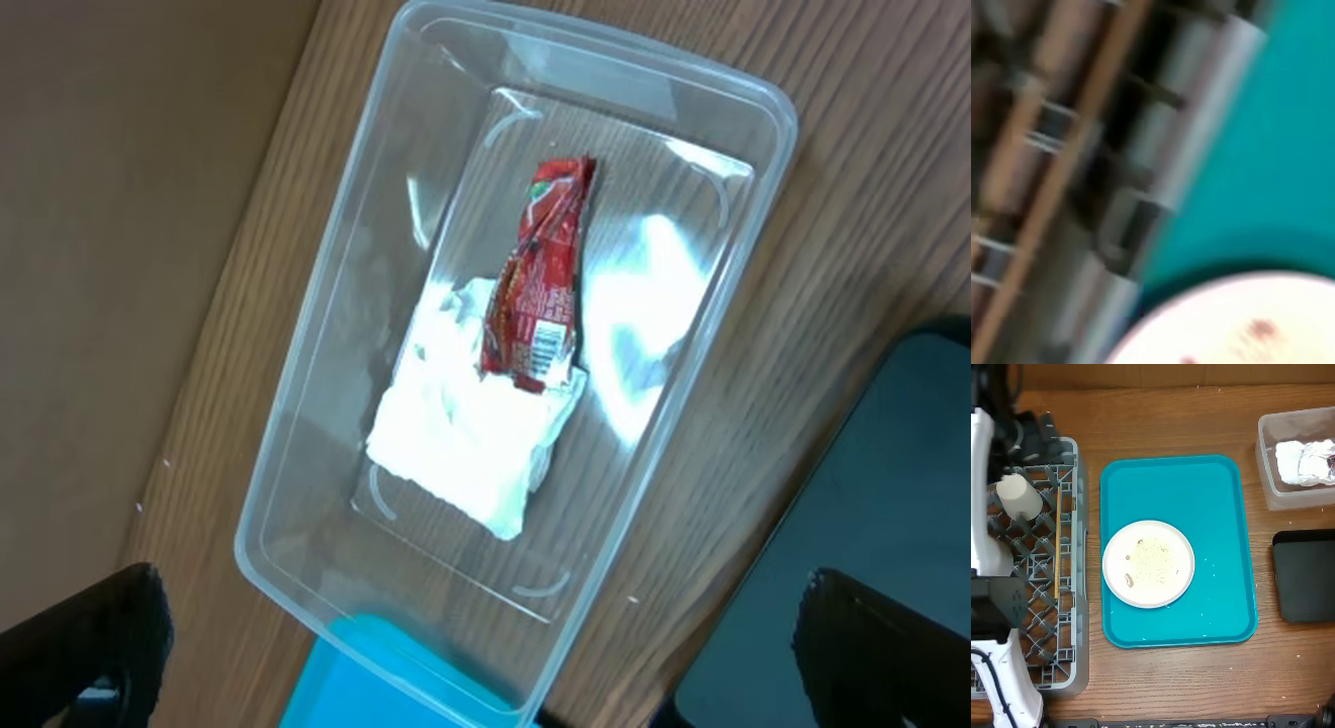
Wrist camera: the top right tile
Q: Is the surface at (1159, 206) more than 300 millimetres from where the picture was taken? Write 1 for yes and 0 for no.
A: 0
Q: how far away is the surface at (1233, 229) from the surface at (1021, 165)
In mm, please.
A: Roughly 117 millimetres.
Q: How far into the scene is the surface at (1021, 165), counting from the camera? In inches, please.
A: Roughly 11.9 inches.
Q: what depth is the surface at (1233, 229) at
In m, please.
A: Roughly 0.357 metres.
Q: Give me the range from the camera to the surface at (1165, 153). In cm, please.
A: Roughly 23.1 centimetres.
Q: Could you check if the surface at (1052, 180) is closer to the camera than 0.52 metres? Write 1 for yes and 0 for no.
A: 1
